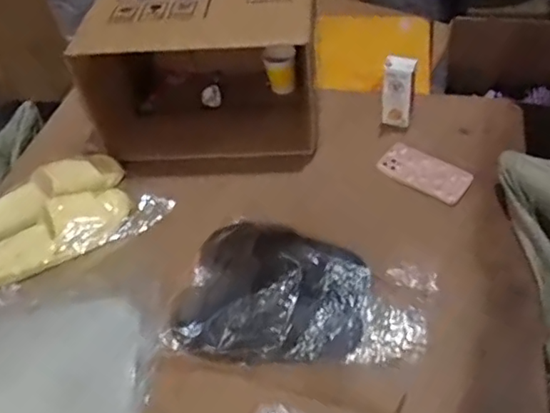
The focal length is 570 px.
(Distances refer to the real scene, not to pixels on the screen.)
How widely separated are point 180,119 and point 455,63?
86.1cm

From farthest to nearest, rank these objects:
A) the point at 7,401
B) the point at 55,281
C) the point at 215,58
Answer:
1. the point at 215,58
2. the point at 55,281
3. the point at 7,401

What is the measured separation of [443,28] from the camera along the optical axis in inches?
56.48

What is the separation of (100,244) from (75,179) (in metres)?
0.141

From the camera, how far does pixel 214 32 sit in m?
0.907

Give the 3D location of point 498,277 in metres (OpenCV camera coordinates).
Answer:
(0.357, 0.114, 0.878)

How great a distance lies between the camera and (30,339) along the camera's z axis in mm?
721

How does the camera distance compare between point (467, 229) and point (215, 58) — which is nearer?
point (467, 229)

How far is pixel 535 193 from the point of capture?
0.837 m

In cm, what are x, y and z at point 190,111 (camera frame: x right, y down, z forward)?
(-16.2, -18.6, 112.3)

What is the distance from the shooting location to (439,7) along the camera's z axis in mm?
2443

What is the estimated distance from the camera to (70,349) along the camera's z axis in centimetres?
73.8

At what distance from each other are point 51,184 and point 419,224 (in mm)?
619

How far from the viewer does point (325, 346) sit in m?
0.711

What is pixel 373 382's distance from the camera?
738 millimetres

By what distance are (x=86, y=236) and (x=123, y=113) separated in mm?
253

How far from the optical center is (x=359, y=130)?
1046 millimetres

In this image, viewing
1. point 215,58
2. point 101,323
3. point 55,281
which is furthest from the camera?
point 215,58

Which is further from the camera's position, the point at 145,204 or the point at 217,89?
the point at 217,89

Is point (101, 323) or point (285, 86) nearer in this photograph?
point (101, 323)

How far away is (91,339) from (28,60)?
1.343m

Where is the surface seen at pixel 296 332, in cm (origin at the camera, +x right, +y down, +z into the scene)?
(2.8, 16.3, 73.8)

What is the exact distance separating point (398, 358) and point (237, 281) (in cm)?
24.4
